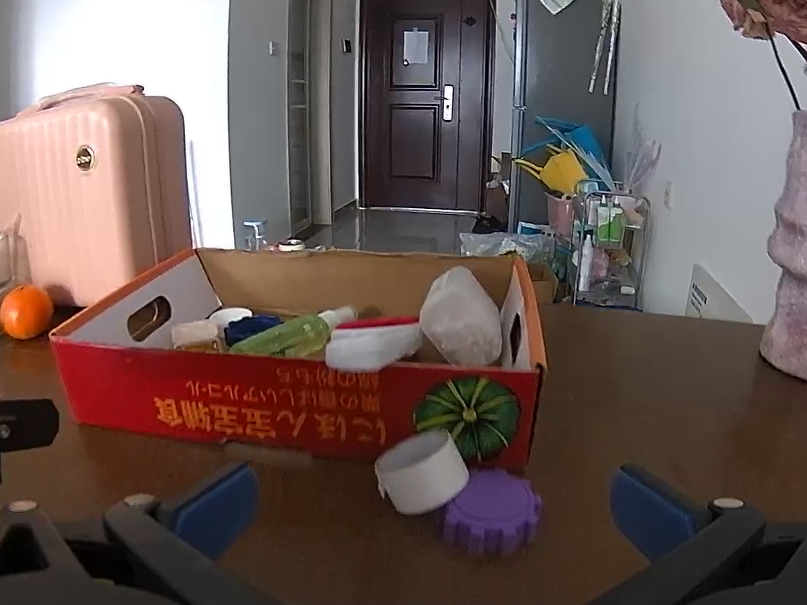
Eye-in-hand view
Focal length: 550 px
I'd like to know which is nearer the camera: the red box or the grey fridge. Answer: the red box
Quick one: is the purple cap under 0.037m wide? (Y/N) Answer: N
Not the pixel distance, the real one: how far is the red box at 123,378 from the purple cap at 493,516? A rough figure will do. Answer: around 0.25m
